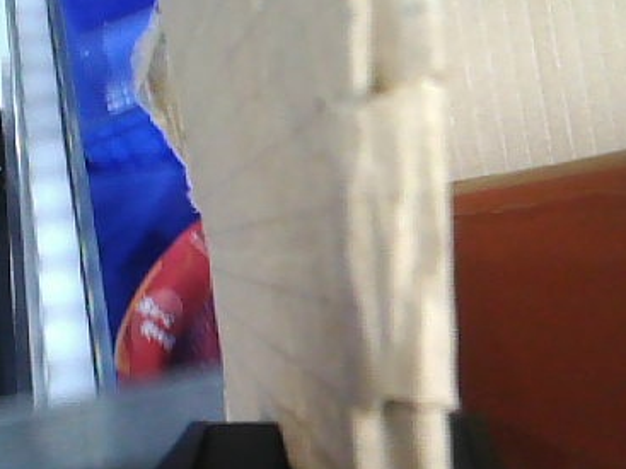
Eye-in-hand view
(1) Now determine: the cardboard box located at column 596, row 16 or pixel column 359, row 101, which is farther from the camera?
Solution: The more distant is the cardboard box located at column 596, row 16.
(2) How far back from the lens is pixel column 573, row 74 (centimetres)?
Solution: Pixel column 573, row 74 sits about 29.3 cm away.
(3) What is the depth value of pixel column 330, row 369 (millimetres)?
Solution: That's 86 mm.
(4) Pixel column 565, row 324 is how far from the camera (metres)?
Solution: That's 0.156 m.
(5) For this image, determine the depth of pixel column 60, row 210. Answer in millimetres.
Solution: Its depth is about 521 mm.
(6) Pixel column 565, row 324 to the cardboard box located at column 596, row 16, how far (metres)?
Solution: That's roughly 0.175 m.
